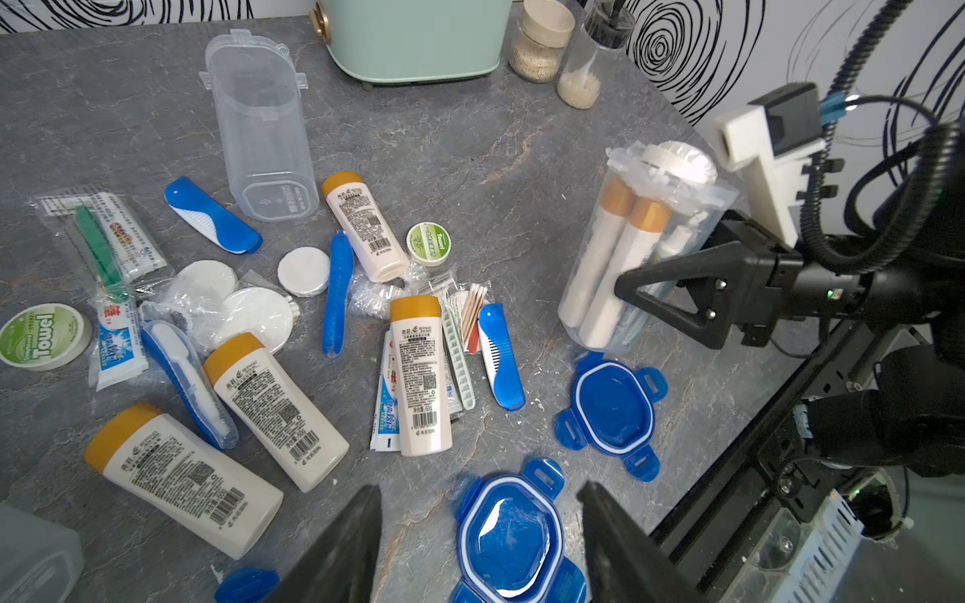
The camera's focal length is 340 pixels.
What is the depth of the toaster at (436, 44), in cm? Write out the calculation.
Real size ≈ 22.2 cm
Endpoints: (325, 44), (502, 44)
Apparent size = 502 − 325 = 177 px
Distance from the camera = focal length × real size ÷ apparent size = 340 × 22.2 ÷ 177 = 42.6 cm
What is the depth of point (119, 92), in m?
0.346
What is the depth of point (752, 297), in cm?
21.7
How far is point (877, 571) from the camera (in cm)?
32.4
